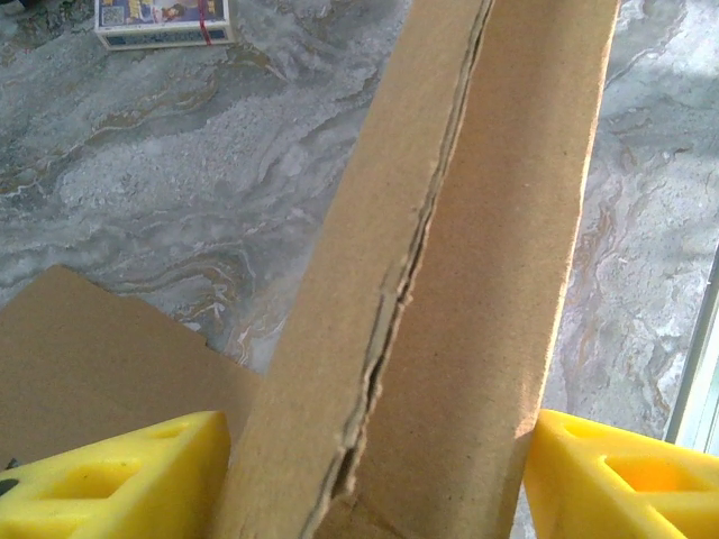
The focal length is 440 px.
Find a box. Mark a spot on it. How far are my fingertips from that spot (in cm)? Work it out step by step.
Where the fingertips would meet: pixel (371, 436), depth: about 9.3 cm
Box: pixel (126, 23), depth: about 29.0 cm
Forward = object depth - fingertip depth = 29.0 - 9.3 = 19.7 cm
Right of the fingertips: about -16.0 cm
Down from the fingertips: about -20.0 cm
Distance = sqrt(forward^2 + right^2 + down^2) = sqrt(19.7^2 + (-16.0)^2 + (-20.0)^2) = 32.3 cm
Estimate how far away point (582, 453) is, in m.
0.069
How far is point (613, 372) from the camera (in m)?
0.276
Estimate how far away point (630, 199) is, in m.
0.307
